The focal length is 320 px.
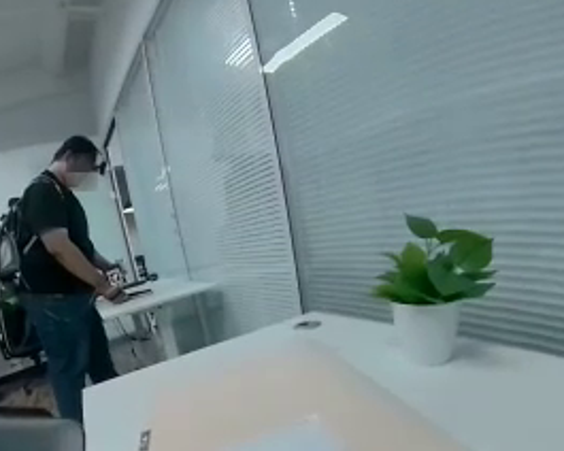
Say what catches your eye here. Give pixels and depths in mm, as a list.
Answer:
- box (279, 437): 214 mm

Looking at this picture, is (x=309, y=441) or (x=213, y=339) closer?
(x=309, y=441)

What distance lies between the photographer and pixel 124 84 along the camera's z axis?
246.8 centimetres

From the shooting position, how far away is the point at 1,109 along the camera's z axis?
3079 mm

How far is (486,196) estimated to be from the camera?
0.607m

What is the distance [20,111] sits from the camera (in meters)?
3.200

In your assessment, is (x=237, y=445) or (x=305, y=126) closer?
(x=237, y=445)

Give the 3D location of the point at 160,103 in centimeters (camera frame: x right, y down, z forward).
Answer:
(-70.3, -76.5, 193.6)

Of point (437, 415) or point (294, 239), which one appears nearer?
point (437, 415)

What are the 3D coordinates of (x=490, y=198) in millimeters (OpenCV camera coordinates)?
(404, -73, 601)

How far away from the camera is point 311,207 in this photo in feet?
3.341

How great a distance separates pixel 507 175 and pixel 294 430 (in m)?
0.606

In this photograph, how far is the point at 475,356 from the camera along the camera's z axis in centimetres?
42.6

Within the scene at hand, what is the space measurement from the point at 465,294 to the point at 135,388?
1.824 feet

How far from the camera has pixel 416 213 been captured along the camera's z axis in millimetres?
738

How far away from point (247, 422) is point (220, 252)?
135.3 cm

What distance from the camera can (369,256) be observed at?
0.856 m

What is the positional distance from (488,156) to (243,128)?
2.863 ft
